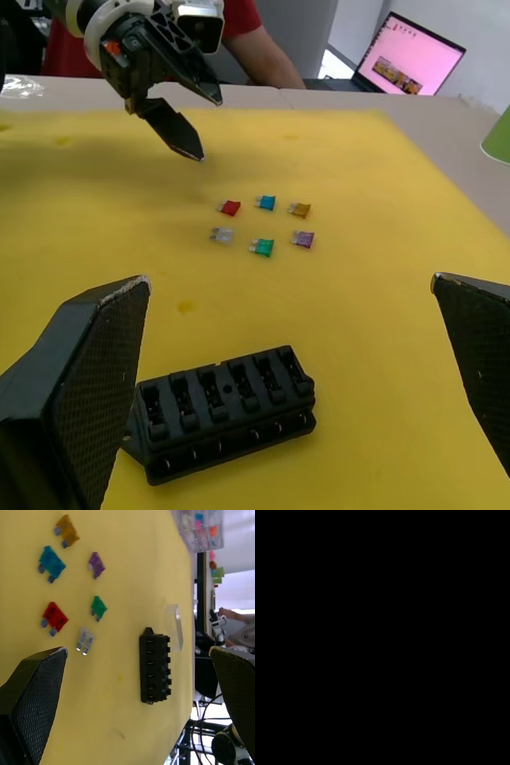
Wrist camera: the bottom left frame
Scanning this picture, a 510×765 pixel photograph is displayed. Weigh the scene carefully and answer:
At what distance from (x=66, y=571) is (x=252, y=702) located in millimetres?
139

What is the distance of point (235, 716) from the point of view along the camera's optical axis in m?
0.081

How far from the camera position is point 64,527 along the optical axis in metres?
0.148

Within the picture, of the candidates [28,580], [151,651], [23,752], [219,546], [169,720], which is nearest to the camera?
[23,752]

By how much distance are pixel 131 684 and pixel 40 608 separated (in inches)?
6.40

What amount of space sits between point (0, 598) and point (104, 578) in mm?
113

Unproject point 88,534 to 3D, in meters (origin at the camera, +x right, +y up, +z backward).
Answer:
(-0.034, 0.090, -0.179)

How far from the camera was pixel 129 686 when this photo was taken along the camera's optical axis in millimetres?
255

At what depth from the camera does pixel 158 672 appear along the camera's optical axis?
283 millimetres

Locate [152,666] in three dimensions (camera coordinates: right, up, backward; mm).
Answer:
(34, -40, -283)

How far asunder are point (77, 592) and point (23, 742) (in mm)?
124

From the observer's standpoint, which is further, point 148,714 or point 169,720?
point 169,720

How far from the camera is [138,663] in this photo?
0.283 metres

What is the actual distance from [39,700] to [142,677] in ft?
0.735

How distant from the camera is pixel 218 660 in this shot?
0.315 feet

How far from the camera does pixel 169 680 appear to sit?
0.301 m

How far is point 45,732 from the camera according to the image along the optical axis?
7.3 centimetres

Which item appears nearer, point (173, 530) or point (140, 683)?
point (140, 683)

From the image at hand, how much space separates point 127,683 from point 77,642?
0.106 meters

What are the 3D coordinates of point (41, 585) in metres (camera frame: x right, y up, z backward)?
(-0.055, 0.034, -0.132)

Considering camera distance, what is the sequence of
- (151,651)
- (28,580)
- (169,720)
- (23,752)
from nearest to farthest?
(23,752), (28,580), (151,651), (169,720)

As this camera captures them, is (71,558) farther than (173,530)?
No

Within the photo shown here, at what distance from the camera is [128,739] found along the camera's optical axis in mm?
252
